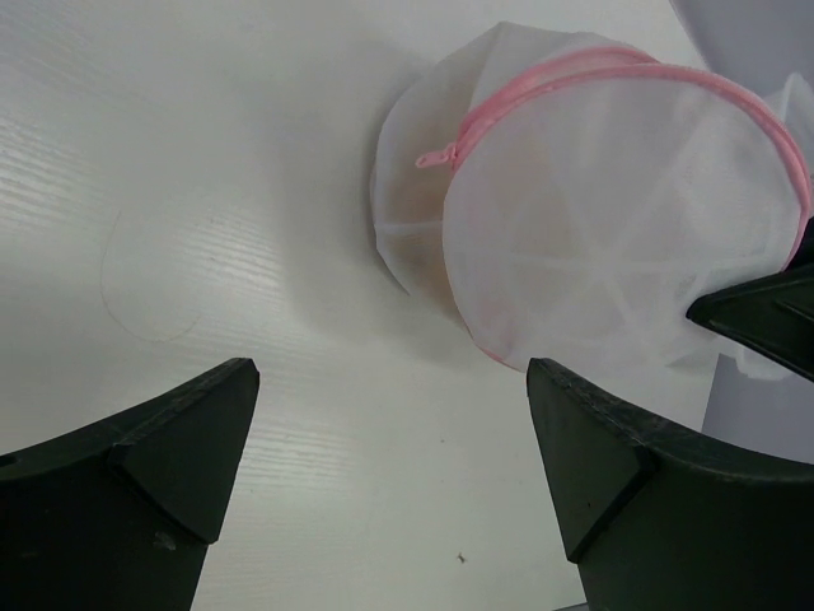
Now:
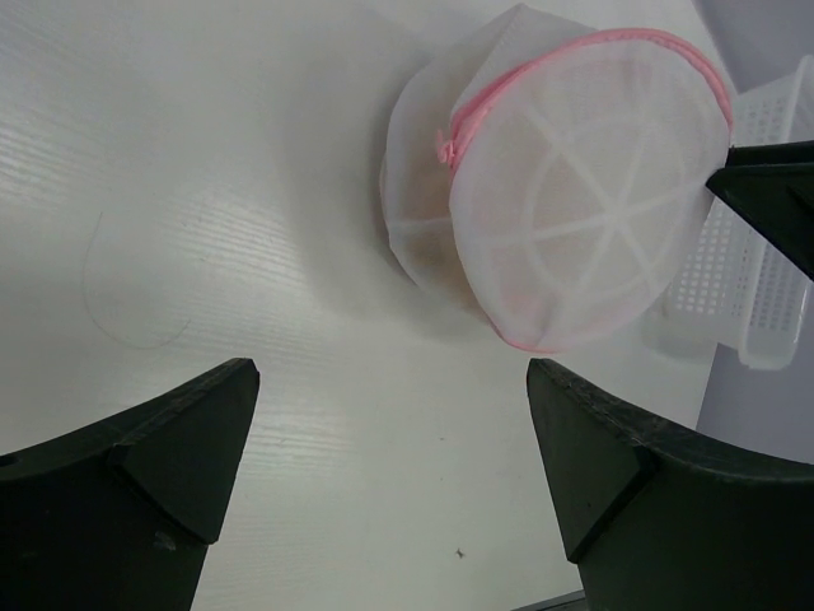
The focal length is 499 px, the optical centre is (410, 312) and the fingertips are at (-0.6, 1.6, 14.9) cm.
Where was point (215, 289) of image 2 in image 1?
[223, 287]
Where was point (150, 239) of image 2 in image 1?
[164, 238]
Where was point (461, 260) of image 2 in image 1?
[445, 263]
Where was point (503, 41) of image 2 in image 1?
[492, 57]
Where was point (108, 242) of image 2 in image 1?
[125, 240]
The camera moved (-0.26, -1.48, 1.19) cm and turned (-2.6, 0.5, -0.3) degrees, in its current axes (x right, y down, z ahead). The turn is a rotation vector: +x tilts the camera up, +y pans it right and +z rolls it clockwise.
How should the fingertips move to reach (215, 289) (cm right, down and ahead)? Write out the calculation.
Same point in image 1: (223, 287)
Lens distortion: small
Corrected for the turn = (223, 287) rotated by (2.6, -0.5, 0.3) degrees = (218, 263)
Parallax in y = 263 − 289 = -26 px
Pixels from centre = 263 − 312 = -49 px
Depth = (focal length × move down − pixels from centre × move ahead) / parallax = (499 × (-1.48) − (-49) × 1.19) / (-26) = (-738.52 − (-58.31)) / (-26) = -680.21 / (-26) = 26.2 cm
Right of the camera = (x − centre x) × depth / focal length = (215 − 410) × 26.2 / 499 = -10.2 cm
Down from the camera = (y − centre y) × depth / focal length = (289 − 312) × 26.2 / 499 = -1.2 cm
Offset = (right, down, depth) − fingertips = (-10.2, -1.2, 26.2) − (-0.6, 1.6, 14.9) = (-9.6, -2.8, 11.3) cm
Would closing now pinch that exact spot? no
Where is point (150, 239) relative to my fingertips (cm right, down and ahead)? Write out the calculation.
Same point in image 1: (164, 238)
Lens distortion: small
Corrected for the turn = (164, 238) rotated by (2.6, -0.5, 0.3) degrees = (157, 213)
Parallax in y = 213 − 239 = -26 px
Pixels from centre = 213 − 312 = -99 px
Depth = (focal length × move down − pixels from centre × move ahead) / parallax = (499 × (-1.48) − (-99) × 1.19) / (-26) = (-738.52 − (-117.81)) / (-26) = -620.71 / (-26) = 23.9 cm
Right of the camera = (x − centre x) × depth / focal length = (150 − 410) × 23.9 / 499 = -12.5 cm
Down from the camera = (y − centre y) × depth / focal length = (239 − 312) × 23.9 / 499 = -3.5 cm
Offset = (right, down, depth) − fingertips = (-12.5, -3.5, 23.9) − (-0.6, 1.6, 14.9) = (-11.9, -5.1, 9.0) cm
Would closing now pinch that exact spot? no
